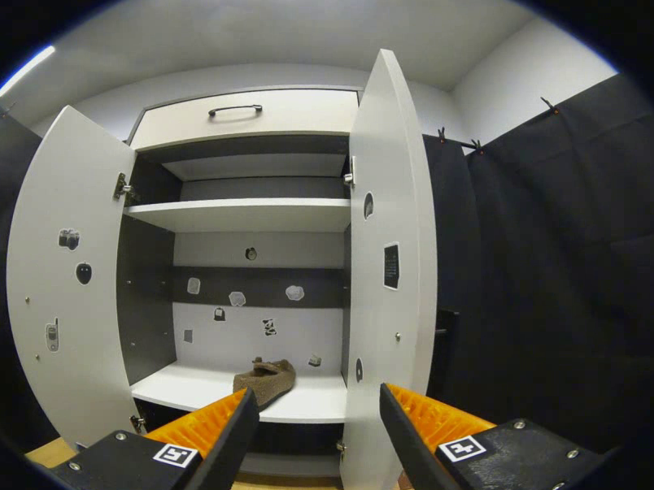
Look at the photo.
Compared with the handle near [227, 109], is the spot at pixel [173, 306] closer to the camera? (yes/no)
no
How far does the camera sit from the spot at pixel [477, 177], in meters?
1.006 m
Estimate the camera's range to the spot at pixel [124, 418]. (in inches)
11.4 in
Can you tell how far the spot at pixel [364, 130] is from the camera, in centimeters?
33.1 cm
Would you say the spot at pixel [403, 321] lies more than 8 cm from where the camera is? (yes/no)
yes
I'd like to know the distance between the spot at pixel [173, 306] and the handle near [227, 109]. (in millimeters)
630 mm
